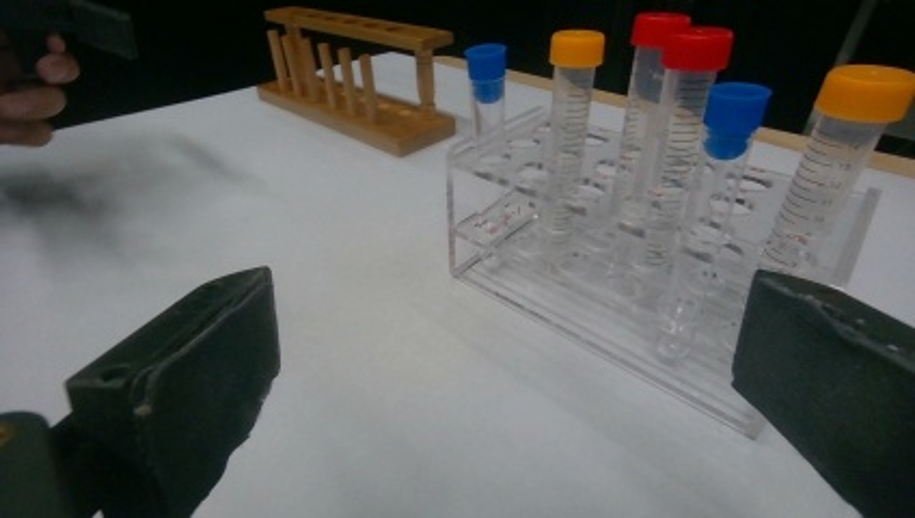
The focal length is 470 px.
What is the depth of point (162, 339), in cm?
6.2
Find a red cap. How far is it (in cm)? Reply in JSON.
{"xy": [698, 46], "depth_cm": 15.1}
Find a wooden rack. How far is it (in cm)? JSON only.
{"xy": [395, 124], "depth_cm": 40.4}
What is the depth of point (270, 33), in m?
0.458
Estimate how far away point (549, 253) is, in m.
0.216
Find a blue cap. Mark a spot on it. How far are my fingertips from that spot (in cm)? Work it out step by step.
Where the fingertips would meet: at (493, 285), depth ≈ 11.2 cm
Blue cap: at (739, 100), depth ≈ 13.2 cm
Forward = object depth − fingertip depth = 13.2 − 11.2 = 2.0 cm
Right of the fingertips ≈ 7.1 cm
Down from the fingertips ≈ -5.1 cm
Straight-line distance = √(forward² + right² + down²) = √(2.0² + 7.1² + (-5.1)²) = 9.0 cm
